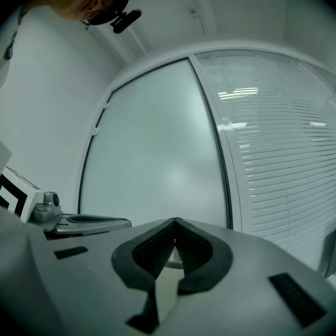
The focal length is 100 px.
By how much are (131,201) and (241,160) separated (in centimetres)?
44.6

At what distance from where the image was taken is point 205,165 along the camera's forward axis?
0.323 metres

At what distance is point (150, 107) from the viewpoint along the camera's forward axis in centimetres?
52.8

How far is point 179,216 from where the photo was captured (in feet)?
1.017

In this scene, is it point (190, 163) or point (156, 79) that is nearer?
point (190, 163)

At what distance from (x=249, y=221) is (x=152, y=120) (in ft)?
1.911

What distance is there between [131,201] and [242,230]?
16.27 inches

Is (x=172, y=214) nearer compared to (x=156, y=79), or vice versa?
(x=172, y=214)

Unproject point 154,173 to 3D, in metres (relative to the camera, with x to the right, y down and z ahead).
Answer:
(-0.054, 0.022, 0.394)

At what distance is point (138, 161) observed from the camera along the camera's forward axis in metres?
0.444

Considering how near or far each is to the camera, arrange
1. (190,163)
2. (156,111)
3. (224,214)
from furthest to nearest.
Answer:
(156,111)
(190,163)
(224,214)

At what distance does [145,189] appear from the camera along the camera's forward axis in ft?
1.284

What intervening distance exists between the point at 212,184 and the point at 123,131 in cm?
56.2

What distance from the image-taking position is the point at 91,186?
0.552 meters

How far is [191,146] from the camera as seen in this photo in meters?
0.363

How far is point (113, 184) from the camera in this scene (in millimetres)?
473

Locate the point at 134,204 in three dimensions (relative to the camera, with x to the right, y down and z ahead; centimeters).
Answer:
(-13.9, 15.3, 39.1)
